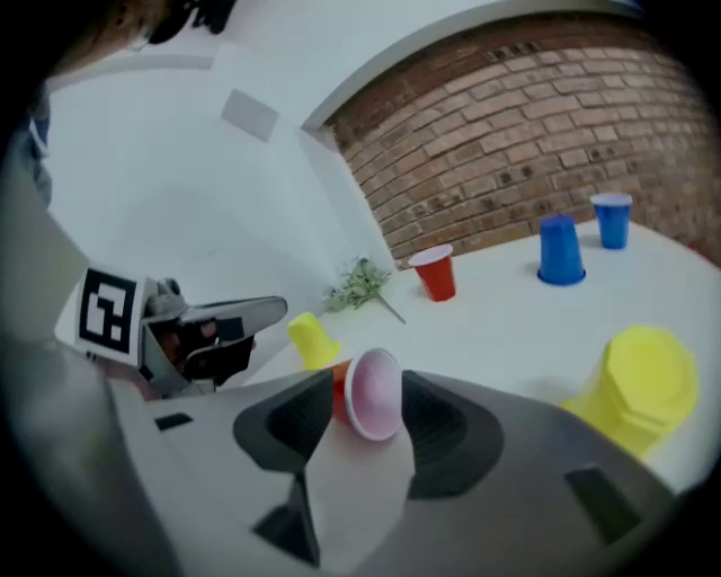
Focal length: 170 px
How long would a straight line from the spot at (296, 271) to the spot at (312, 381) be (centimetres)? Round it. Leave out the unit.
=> 52
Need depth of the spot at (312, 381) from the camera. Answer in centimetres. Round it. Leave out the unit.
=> 9
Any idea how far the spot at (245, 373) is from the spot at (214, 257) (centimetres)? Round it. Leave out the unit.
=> 32
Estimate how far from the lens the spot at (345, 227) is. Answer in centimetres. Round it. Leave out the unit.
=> 58
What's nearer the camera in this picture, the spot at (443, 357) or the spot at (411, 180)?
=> spot at (443, 357)
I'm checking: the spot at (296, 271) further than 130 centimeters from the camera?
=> Nope
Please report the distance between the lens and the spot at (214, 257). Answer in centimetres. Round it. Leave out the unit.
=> 37
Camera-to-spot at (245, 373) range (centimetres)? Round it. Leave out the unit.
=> 37
